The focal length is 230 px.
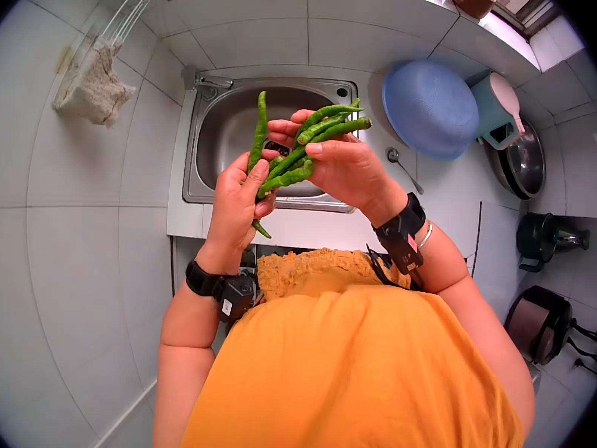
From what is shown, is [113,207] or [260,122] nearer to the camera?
[260,122]

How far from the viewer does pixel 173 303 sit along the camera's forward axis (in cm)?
26.7

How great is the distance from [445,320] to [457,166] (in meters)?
0.588

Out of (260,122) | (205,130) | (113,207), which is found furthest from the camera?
(205,130)

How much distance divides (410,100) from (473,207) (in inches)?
16.16

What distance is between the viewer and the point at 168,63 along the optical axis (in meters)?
0.448

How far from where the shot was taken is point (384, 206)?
25.5 cm

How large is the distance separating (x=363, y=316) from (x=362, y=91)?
2.024ft

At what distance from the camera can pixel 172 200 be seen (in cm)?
61.2

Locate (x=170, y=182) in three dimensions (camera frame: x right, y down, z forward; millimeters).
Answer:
(-384, -128, 605)

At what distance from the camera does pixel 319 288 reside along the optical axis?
0.337 meters

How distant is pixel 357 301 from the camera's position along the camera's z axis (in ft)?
0.777

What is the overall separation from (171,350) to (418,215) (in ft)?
1.242

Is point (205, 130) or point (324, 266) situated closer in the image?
point (324, 266)

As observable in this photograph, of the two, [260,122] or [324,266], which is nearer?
[260,122]

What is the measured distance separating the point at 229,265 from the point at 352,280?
0.195 metres

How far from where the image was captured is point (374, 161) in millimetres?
222

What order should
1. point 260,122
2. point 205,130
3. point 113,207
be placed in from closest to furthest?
point 260,122, point 113,207, point 205,130

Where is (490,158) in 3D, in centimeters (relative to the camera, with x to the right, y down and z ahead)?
(65.6, -22.3, 54.6)

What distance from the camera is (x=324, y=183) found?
27.1 cm

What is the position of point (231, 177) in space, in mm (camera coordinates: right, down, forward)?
(-79, -55, 258)

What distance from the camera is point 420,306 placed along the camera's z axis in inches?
8.42

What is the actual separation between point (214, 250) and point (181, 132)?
53.5 centimetres
